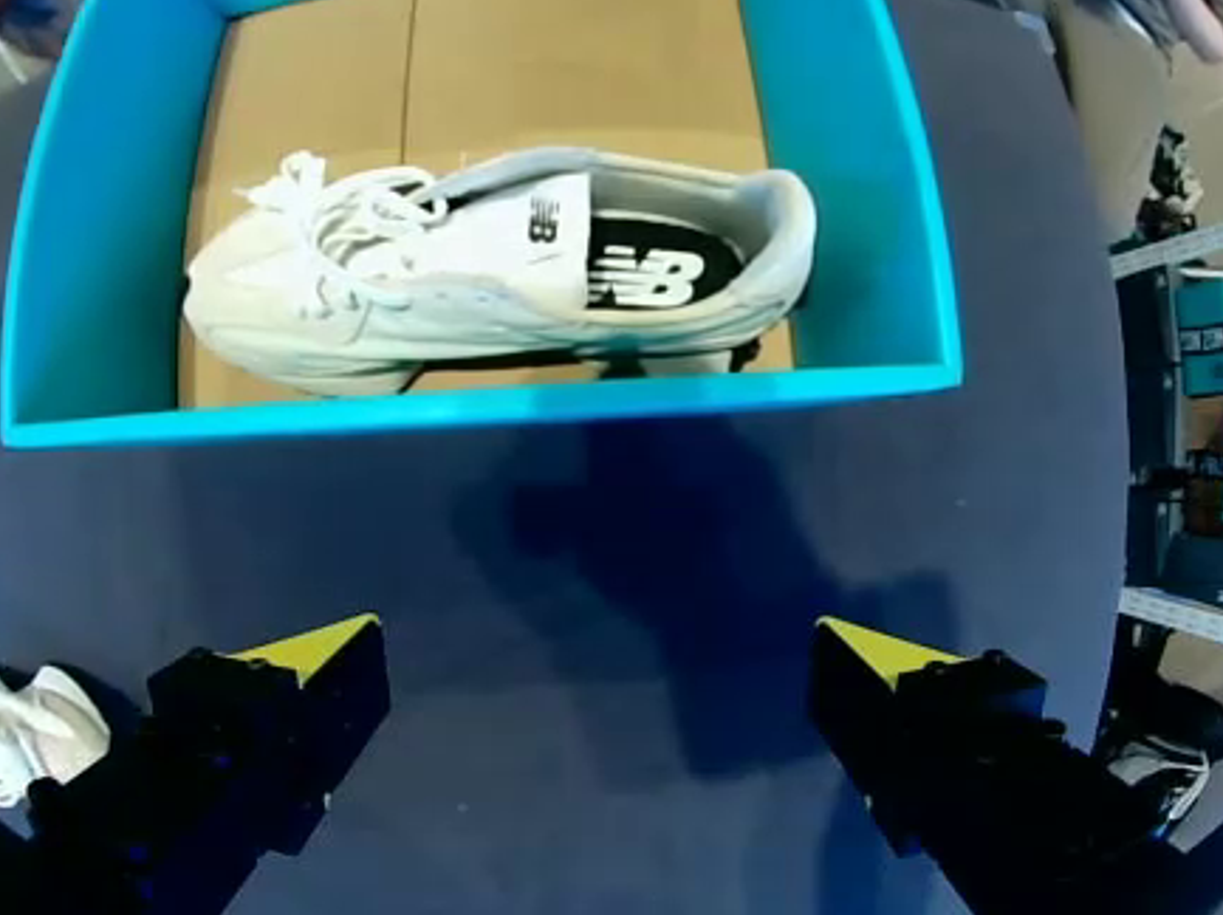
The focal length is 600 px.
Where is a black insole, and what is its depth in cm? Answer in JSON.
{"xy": [651, 266], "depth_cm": 26.3}
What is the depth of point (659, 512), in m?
0.308
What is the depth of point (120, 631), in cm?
28.1
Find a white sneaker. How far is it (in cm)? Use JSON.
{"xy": [569, 252], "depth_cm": 20.0}
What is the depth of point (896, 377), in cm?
17.6
